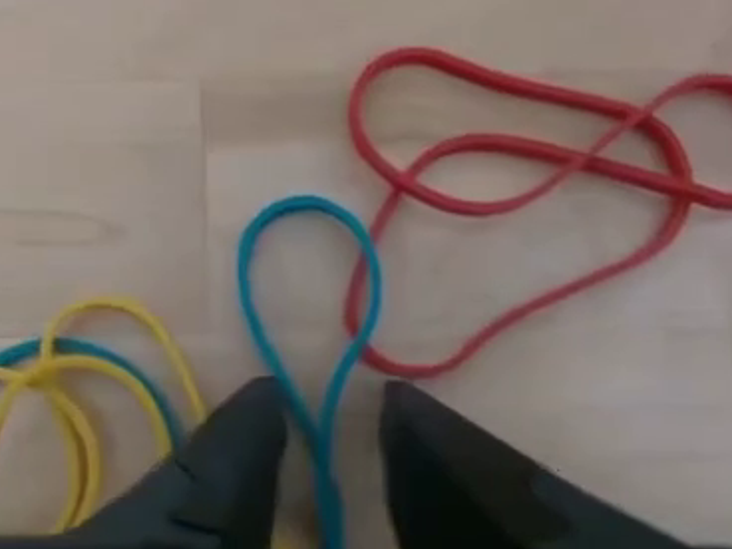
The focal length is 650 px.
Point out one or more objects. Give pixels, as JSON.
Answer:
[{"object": "red rubber band", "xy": [555, 176]}, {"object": "blue rubber band", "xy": [313, 329]}, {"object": "yellow rubber band", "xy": [2, 418]}]

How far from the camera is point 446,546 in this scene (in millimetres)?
78

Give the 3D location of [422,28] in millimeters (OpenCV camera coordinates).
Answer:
(10, -45, 122)

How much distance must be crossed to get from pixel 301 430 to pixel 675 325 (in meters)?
0.067

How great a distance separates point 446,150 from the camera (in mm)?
117

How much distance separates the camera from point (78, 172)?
0.347 feet

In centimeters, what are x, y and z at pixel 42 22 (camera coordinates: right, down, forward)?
(-5.8, -4.5, 11.0)

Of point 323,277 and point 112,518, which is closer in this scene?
point 112,518

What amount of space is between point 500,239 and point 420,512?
5.1cm

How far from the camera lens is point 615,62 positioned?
0.127m

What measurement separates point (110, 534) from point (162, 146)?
0.073 meters

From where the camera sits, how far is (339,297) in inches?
4.32

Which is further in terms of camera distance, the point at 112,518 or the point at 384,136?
the point at 384,136

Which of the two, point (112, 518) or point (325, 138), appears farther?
point (325, 138)

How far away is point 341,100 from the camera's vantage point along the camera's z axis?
0.383ft

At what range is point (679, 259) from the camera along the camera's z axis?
0.399ft

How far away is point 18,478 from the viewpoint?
0.311ft

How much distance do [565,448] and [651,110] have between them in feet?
0.203
